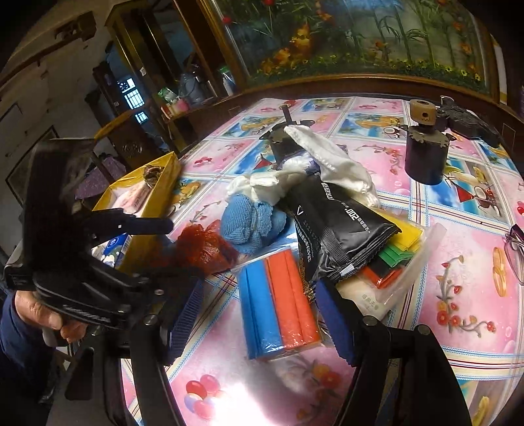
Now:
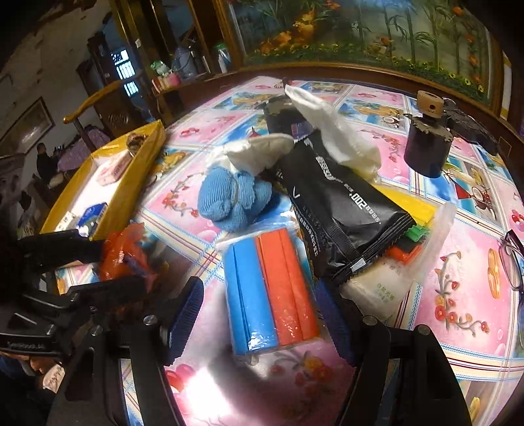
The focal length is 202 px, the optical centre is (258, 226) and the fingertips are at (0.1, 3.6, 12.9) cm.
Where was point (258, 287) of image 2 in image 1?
[266, 301]
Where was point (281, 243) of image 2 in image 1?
[285, 262]
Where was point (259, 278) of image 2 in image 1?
[267, 294]
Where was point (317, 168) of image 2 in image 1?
[321, 191]
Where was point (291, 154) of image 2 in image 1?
[302, 184]
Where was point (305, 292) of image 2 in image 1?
[306, 304]
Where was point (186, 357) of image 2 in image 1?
[208, 368]
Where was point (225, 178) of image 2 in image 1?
[247, 206]
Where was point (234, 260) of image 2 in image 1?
[246, 279]
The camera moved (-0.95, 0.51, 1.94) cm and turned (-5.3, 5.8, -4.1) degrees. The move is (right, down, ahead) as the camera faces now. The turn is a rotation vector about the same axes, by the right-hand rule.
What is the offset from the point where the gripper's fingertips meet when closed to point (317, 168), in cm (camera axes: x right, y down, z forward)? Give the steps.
In image 1: (321, 191)
Lens distortion: too large to triangulate
Depth by eye ~ 13.7 cm
Right of the camera ~ 4.3 cm
Down from the camera ~ -4.2 cm
From the fingertips = (right, down, depth) - fingertips = (4.3, -4.2, 13.7) - (0.1, 3.6, 12.9) = (4.2, -7.8, 0.8) cm
If I closed now, would that point be between the fingertips? no
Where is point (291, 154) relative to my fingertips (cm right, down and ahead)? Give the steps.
In image 1: (302, 184)
Lens distortion: small
With the camera's turn undone = (302, 184) rotated by (5.3, -5.8, 4.1) degrees = (285, 168)
Parallax in y = 168 - 154 = 14 px
Pixels from centre = 168 - 226 = -58 px
Depth = (focal length * move down - pixels from centre * move ahead) / parallax = (202 * 0.51 - (-58) * 1.94) / 14 = (103.02 - (-112.52)) / 14 = 215.54 / 14 = 15.4 cm
Right of the camera ~ 2.6 cm
Down from the camera ~ -5.8 cm
From the fingertips = (right, down, depth) - fingertips = (2.6, -5.8, 15.4) - (0.1, 3.6, 12.9) = (2.5, -9.4, 2.5) cm
If I closed now, would that point be between the fingertips? no
